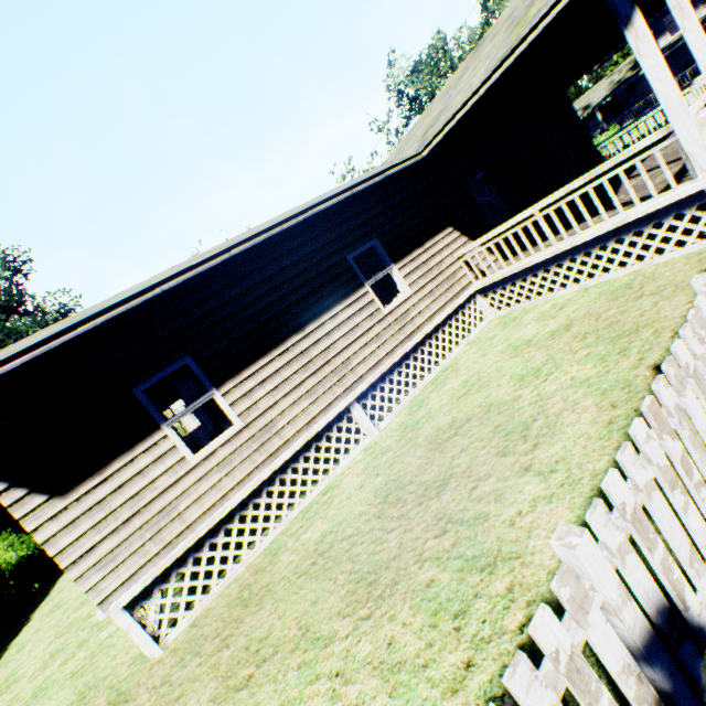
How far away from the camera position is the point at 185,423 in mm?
22688

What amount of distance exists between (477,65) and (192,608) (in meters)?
12.6

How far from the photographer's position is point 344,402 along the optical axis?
7.32 metres

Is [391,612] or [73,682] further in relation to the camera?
[73,682]

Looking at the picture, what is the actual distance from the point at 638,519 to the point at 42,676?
1148 cm

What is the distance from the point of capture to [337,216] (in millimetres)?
8164

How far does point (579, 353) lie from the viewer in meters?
5.46

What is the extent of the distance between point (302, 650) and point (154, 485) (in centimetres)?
347

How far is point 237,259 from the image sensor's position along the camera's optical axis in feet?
21.4

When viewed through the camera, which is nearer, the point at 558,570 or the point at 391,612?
the point at 558,570

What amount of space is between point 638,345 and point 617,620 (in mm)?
4305

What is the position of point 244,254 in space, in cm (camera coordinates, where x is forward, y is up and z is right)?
(647, 181, -199)

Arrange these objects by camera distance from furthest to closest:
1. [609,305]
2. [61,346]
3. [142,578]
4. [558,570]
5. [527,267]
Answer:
[527,267]
[609,305]
[142,578]
[61,346]
[558,570]

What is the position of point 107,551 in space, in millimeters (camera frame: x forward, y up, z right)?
(5301, -2973, -3686)

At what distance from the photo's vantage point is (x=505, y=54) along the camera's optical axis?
5887 mm

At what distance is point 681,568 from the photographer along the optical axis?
2342 mm

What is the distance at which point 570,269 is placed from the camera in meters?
9.36

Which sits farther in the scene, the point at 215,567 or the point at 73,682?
the point at 73,682

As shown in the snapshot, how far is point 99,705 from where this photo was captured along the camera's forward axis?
5172 millimetres

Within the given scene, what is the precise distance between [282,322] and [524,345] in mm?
4828

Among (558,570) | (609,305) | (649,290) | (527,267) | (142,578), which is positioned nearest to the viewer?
(558,570)

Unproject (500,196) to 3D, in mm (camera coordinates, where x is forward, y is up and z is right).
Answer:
(10969, 4850, 4576)

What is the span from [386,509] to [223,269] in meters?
4.95
